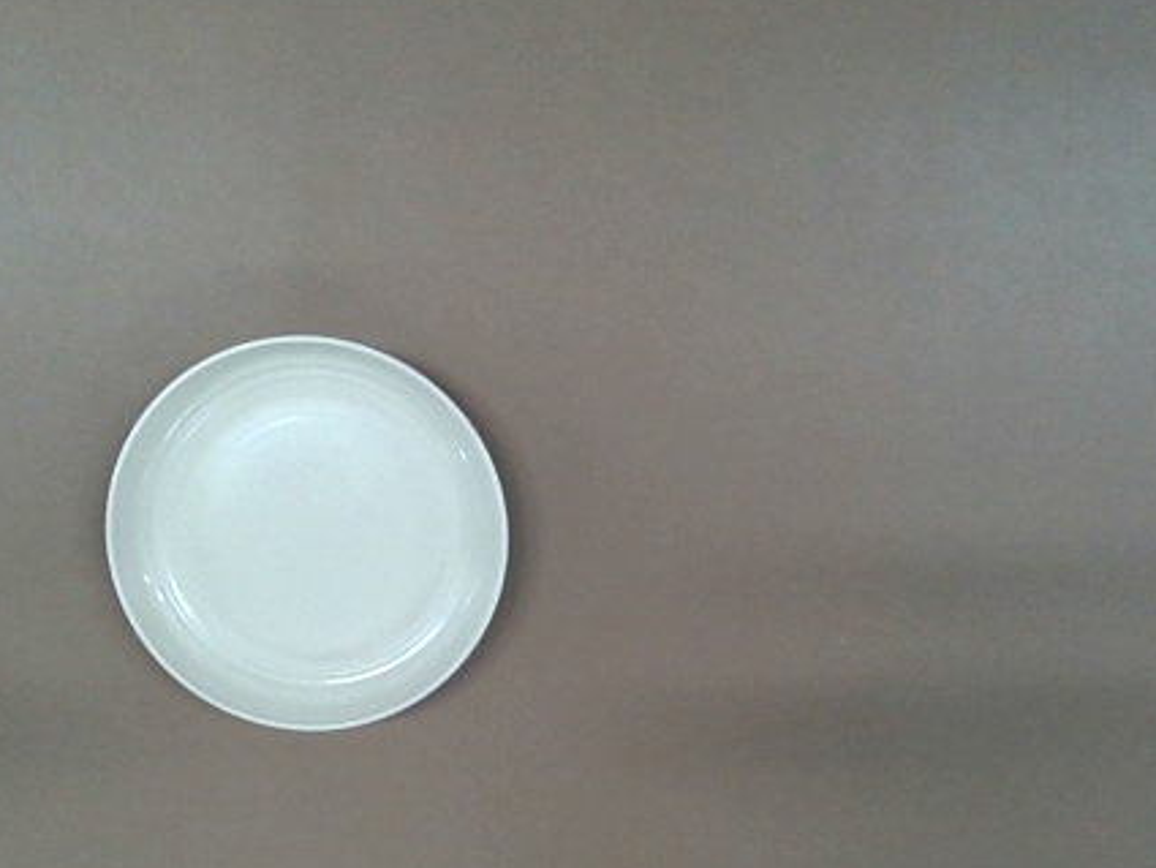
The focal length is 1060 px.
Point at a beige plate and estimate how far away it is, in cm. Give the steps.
Pixel: (308, 531)
Endpoints: (164, 390), (451, 677)
Apparent span = √((451 − 164)² + (677 − 390)²) = 406 px
Actual span ≈ 20.1 cm
Depth = focal length × actual span / apparent span = 1060 × 20.1 / 406 = 52.5 cm
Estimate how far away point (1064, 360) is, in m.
0.529
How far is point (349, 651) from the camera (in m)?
0.554
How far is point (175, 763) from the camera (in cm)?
57.2
